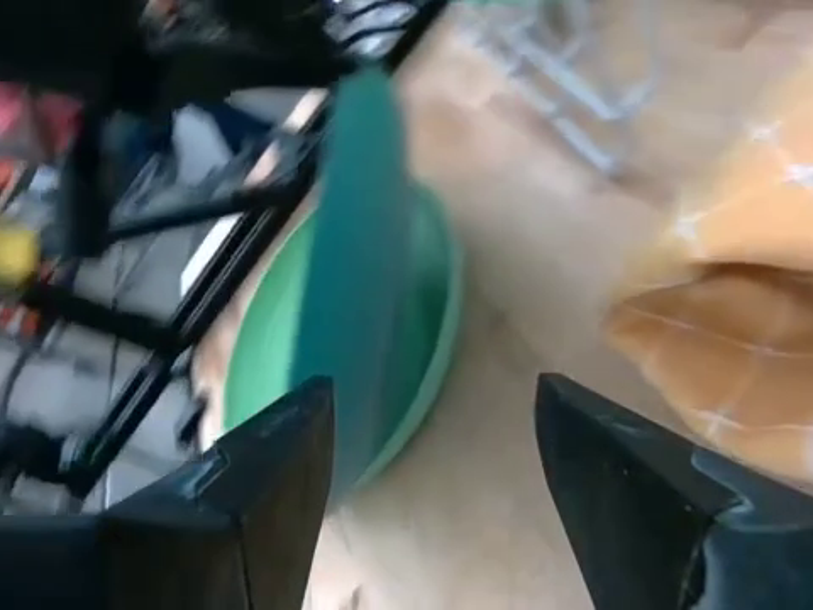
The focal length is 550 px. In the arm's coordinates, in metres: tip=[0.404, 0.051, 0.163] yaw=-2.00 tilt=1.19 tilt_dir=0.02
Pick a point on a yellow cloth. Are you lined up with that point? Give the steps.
Yellow cloth: pixel (771, 319)
Where the gripper would land if it went straight down: (761, 535)
Offset right in the image ≈ 0.038 m
Offset up in the image ≈ 0.069 m
Image right, in the arm's axes = (cos(yaw), sin(yaw)) = (cos(-2.00), sin(-2.00)) = (-0.416, -0.909)
Image up, in the arm's axes = (-sin(yaw), cos(yaw)) = (0.909, -0.416)
Move = offset right × image right + offset up × image up = 0.038 × (-0.416, -0.909) + 0.069 × (0.909, -0.416) = (0.047, -0.063) m
Goal = tip + move = (0.404, 0.051) + (0.047, -0.063) = (0.451, -0.012) m
Length of the move = √(0.047² + (-0.063)²) = 0.079 m
Lined up (within 0.02 m)? 0.079 ≥ 0.02, so no
